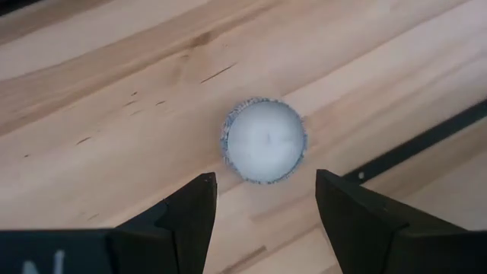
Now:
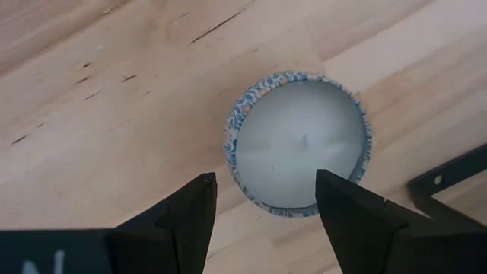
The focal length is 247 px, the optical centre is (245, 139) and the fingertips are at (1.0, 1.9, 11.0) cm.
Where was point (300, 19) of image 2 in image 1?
[269, 70]
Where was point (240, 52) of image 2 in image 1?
[231, 89]
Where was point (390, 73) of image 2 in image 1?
[325, 104]
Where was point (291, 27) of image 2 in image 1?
[263, 75]
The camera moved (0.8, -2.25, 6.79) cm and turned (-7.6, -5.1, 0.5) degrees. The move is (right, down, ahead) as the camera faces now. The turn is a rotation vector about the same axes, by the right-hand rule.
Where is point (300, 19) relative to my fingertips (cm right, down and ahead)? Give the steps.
Match in image 1: (269, 70)
Lens distortion: small, but the point shifts too little to triangulate reliably
Depth by eye ~ 12.0 cm
Right of the camera = (x - centre x) * depth / focal length = (300 - 245) * 12.0 / 247 = 2.7 cm
Down from the camera = (y - centre y) * depth / focal length = (19 - 139) * 12.0 / 247 = -5.8 cm
Offset = (right, down, depth) - fingertips = (2.7, -5.8, 12.0) - (1.0, 1.9, 11.0) = (1.7, -7.7, 1.0) cm
Would the fingertips close on that exact spot? no
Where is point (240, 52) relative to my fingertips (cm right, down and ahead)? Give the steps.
Match in image 1: (231, 89)
Lens distortion: small
Without the rotation = (231, 89) rotated by (7.6, 5.1, -0.5) degrees = (252, 54)
Disparity in x = 252 - 240 = 12 px
Pixels from centre = 252 - 245 = 7 px
Depth = (focal length * move right - pixels from centre * move ahead) / disparity = (247 * 0.8 - 7 * 6.79) / 12 = (197.6 - 47.53) / 12 = 150.07 / 12 = 12.5 cm
Right of the camera = (x - centre x) * depth / focal length = (240 - 245) * 12.5 / 247 = -0.3 cm
Down from the camera = (y - centre y) * depth / focal length = (52 - 139) * 12.5 / 247 = -4.4 cm
Offset = (right, down, depth) - fingertips = (-0.3, -4.4, 12.5) - (1.0, 1.9, 11.0) = (-1.3, -6.3, 1.5) cm
Would the fingertips close on that exact spot? no
